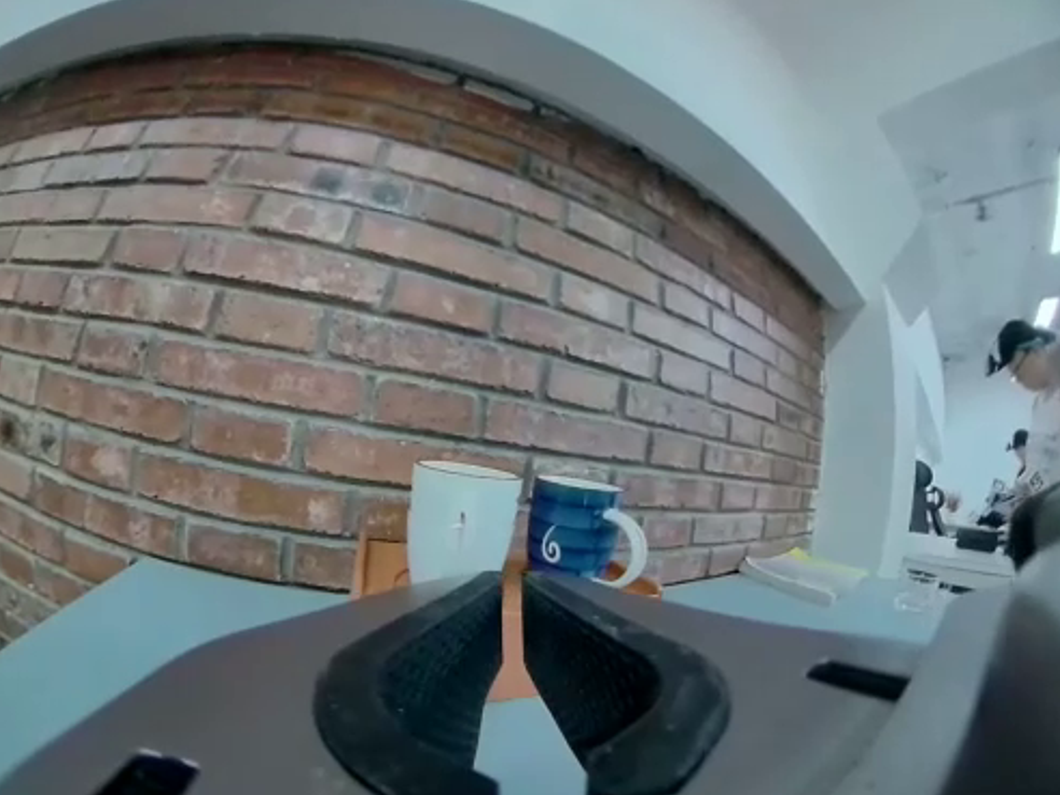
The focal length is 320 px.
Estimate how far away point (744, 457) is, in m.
0.50
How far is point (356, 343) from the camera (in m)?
0.30
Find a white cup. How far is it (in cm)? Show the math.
Position in the image: (462, 520)
Edges: (408, 520), (511, 530)
Size in the image = √((511 − 408)² + (530 − 520)²) = 103 px
Physical size ≈ 6.4 cm
Depth = focal length × physical size / size in the image = 320 × 6.4 / 103 = 19.9 cm
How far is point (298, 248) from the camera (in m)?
0.28
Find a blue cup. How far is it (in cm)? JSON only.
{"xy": [576, 520], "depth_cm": 22.4}
